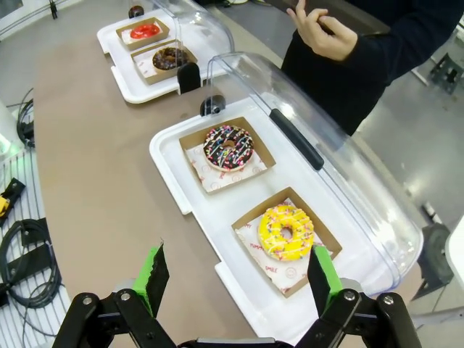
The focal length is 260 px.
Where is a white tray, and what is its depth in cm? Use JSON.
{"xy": [274, 315], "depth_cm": 36.9}
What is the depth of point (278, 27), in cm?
241.3
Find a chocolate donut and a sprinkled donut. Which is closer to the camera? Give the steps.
Chocolate donut: at (168, 58), depth: about 61.3 cm
Sprinkled donut: at (228, 146), depth: about 49.6 cm
Compare the depths: 49.6 < 61.3
Closer to the camera: sprinkled donut
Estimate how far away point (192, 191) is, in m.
0.463
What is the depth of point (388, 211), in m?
0.271
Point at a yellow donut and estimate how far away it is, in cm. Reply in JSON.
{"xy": [280, 217], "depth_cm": 41.5}
